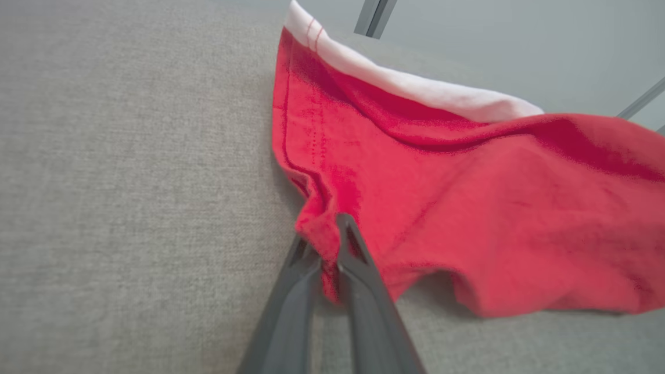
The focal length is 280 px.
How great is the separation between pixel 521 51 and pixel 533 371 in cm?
81.2

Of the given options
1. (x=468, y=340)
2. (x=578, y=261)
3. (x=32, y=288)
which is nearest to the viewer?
(x=32, y=288)

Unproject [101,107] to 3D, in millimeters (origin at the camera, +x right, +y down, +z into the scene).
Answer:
(-101, -35, 123)

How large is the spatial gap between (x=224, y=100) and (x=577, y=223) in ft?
0.60

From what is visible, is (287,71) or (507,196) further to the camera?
(287,71)

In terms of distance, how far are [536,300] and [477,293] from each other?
0.04m

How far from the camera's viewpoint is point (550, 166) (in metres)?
0.14

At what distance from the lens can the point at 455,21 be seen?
614 mm

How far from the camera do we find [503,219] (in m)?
0.13

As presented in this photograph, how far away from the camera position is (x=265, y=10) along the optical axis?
0.26 meters

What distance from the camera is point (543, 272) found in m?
0.12

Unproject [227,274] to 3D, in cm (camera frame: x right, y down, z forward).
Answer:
(-3.6, 3.0, 9.6)

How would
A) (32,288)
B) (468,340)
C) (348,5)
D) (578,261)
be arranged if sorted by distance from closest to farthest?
(32,288) → (468,340) → (578,261) → (348,5)

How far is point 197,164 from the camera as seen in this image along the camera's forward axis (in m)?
0.12

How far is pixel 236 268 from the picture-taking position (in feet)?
0.32

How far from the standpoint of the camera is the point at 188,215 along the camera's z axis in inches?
4.10

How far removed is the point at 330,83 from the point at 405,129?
0.05 metres

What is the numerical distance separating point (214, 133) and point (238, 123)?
0.01m

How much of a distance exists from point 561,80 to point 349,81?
36.76 inches

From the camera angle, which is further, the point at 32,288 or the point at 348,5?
the point at 348,5

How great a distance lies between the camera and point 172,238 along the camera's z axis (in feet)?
0.32

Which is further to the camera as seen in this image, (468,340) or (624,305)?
(624,305)

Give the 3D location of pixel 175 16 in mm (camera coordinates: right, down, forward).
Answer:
(-108, -118, 198)
